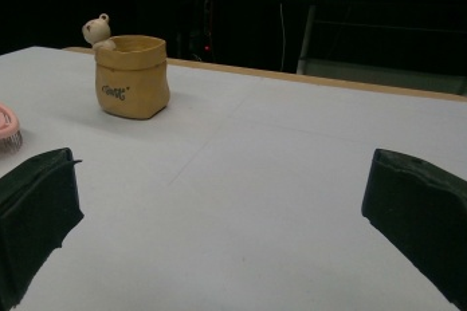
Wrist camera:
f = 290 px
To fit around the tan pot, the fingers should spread 0.076 m.
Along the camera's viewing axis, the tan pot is 0.303 m out.
